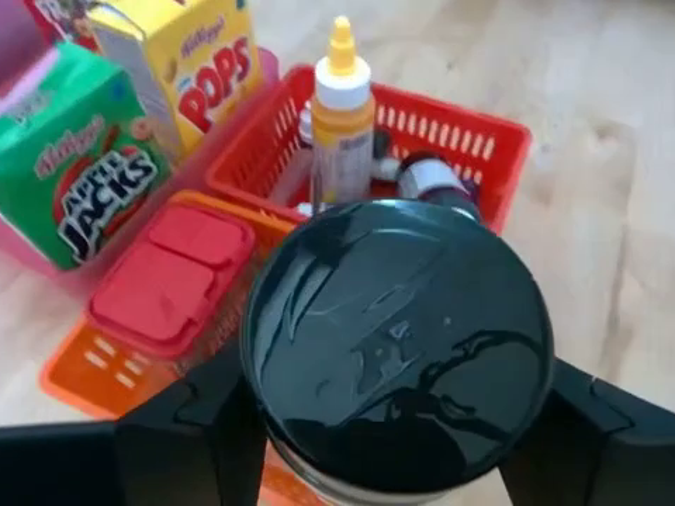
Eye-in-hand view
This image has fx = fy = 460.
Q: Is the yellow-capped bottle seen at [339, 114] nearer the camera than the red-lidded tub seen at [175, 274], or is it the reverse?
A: The red-lidded tub.
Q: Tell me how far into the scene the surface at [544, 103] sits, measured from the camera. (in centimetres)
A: It's roughly 35.5 centimetres from the lens.
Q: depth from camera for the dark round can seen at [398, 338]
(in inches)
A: About 2.9 inches from the camera.
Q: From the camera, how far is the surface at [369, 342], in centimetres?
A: 7.3 centimetres or so.
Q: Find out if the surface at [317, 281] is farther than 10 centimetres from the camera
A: no
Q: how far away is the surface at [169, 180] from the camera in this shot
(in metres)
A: 0.232 metres or so.
